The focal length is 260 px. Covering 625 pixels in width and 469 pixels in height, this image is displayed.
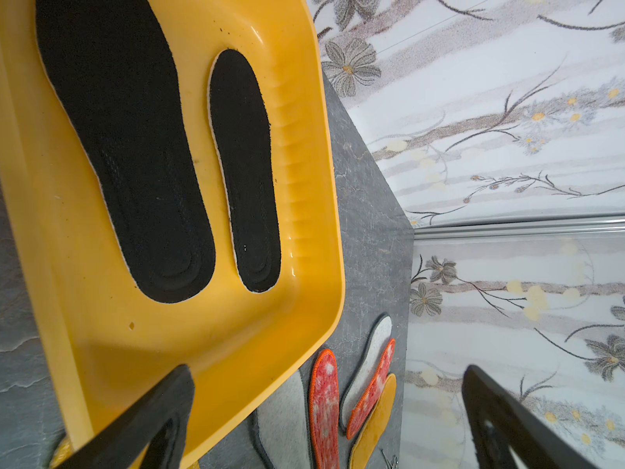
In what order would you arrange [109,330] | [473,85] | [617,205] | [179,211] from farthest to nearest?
[617,205] > [473,85] > [179,211] > [109,330]

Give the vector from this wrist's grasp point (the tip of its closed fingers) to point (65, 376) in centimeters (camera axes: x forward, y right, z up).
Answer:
(2.5, -11.3, -0.7)

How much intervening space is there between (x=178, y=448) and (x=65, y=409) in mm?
70

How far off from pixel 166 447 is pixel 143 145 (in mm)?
189

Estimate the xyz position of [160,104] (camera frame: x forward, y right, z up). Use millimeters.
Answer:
(213, -118, 95)

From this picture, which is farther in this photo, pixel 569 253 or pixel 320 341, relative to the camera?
pixel 569 253

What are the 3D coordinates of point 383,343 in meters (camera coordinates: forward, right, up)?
(0.579, 0.161, -0.229)

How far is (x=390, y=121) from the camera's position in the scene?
54.6 cm

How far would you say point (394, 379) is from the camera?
0.636 m

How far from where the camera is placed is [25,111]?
15.8 cm

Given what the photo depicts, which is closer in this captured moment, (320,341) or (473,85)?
(320,341)

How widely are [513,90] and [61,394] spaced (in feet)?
2.116

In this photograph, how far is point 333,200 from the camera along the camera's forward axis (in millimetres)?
304

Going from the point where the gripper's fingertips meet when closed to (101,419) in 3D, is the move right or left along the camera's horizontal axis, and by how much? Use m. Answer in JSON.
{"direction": "left", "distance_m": 0.136}

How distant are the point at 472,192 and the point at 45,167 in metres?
0.806

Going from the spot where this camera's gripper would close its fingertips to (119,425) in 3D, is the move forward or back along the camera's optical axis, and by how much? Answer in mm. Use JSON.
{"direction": "back", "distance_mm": 27}

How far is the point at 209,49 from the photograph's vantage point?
0.254 meters

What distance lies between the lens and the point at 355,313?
0.494 m

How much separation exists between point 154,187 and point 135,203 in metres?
0.018

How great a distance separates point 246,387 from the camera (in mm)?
214

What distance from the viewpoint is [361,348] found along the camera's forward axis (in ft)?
1.684

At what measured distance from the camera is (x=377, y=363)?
548mm

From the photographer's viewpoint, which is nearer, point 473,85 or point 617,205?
point 473,85

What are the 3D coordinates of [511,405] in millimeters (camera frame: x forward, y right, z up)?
(70, 56, -45)

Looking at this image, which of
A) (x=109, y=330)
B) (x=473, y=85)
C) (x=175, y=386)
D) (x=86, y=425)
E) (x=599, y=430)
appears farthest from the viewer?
(x=599, y=430)

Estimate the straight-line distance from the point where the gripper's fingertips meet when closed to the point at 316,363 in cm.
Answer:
30.7

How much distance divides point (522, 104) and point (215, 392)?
63.3 cm
